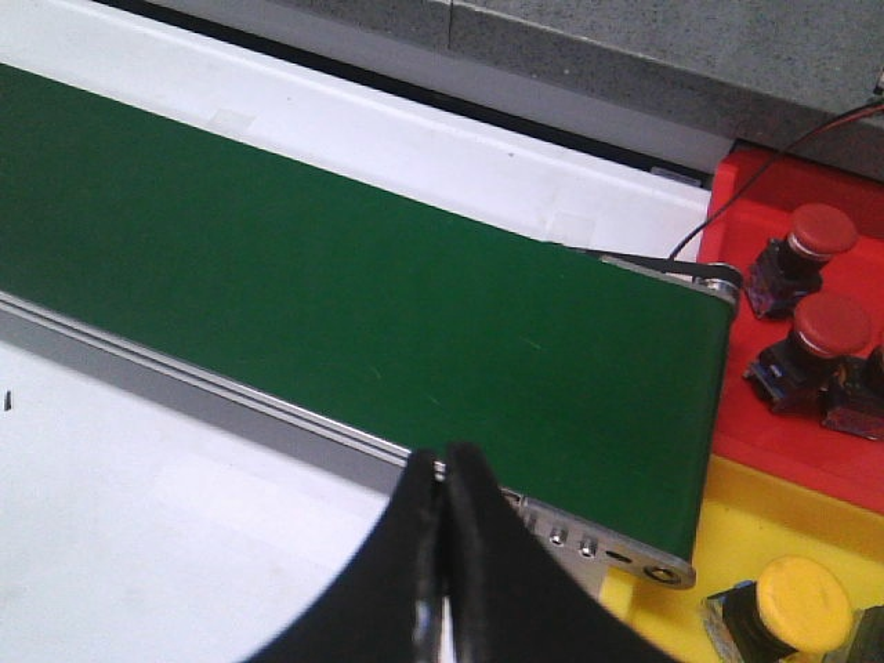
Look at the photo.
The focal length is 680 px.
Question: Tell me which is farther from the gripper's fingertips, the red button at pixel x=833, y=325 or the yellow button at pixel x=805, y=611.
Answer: The red button.

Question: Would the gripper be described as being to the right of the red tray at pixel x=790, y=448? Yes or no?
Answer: No.

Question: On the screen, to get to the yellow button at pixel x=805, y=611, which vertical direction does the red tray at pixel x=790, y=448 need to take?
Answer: Down.

